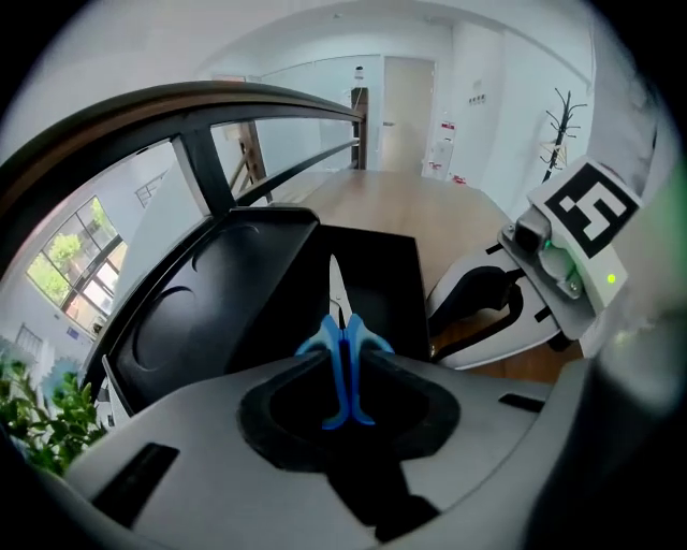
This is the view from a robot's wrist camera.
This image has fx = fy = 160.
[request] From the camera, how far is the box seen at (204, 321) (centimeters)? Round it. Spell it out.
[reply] Ten centimetres
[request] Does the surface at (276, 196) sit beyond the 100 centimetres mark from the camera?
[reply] Yes
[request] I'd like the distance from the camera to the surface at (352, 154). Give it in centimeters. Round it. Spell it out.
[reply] One hundred sixty centimetres
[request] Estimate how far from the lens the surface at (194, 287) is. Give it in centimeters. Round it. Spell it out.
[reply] Twelve centimetres
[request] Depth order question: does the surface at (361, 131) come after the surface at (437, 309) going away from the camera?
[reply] Yes
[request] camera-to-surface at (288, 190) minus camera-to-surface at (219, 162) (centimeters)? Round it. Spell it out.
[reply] Two hundred ninety-eight centimetres
